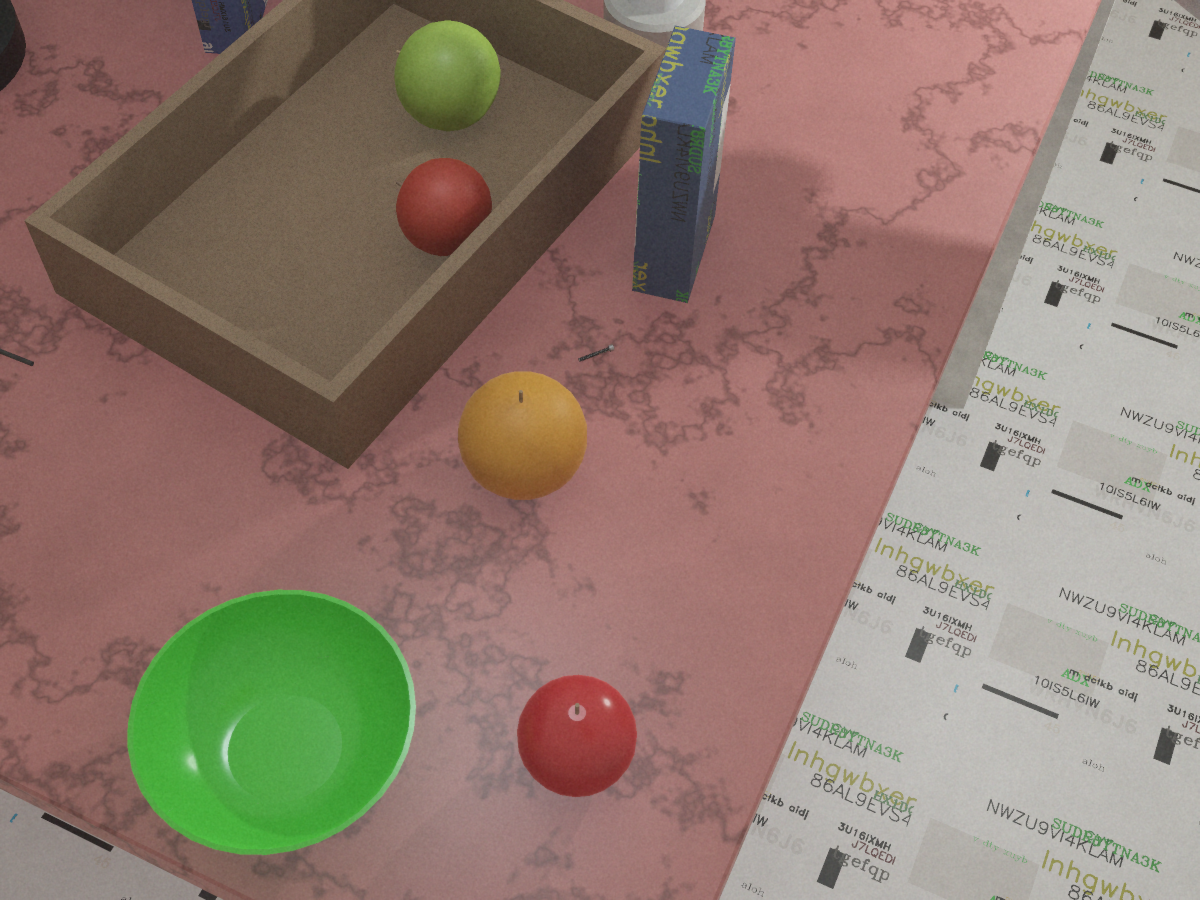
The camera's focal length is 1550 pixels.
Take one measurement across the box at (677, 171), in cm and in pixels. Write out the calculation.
Actual size ≈ 18.7 cm
Endpoints: (663, 297), (694, 29)
Size in pixels = √((694 − 663)² + (297 − 29)²) = 270 px
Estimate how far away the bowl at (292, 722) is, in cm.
85.1
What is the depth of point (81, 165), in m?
1.146
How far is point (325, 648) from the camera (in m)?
0.909
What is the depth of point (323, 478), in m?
0.998
